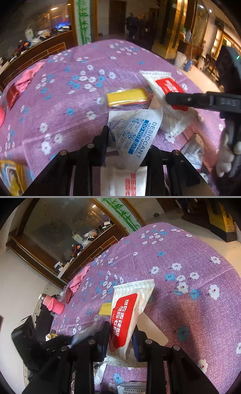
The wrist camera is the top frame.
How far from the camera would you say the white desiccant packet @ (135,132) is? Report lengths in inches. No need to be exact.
3in, roughly.
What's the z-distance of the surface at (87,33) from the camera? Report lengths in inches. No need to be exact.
Close to 34in.
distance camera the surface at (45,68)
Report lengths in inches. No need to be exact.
11in or so.
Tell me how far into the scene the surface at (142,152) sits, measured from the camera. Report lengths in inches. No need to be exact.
The surface at (142,152) sits about 3in away.
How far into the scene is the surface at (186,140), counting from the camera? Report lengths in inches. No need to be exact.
6in from the camera.
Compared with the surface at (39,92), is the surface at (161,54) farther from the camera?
Yes.
